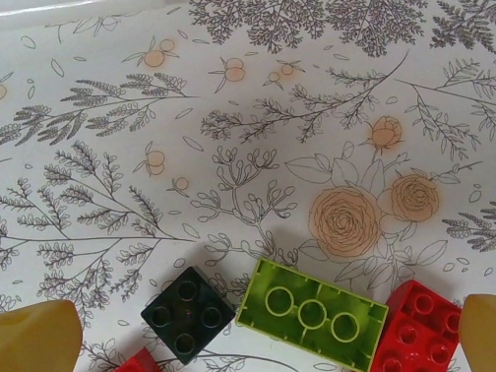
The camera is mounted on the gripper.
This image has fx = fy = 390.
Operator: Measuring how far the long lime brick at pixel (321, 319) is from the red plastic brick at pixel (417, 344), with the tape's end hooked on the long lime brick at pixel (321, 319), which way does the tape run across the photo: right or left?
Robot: right
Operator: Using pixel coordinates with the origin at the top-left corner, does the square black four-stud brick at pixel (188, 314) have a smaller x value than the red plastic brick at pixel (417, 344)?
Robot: yes
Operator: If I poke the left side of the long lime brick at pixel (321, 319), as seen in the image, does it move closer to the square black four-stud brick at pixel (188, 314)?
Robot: no
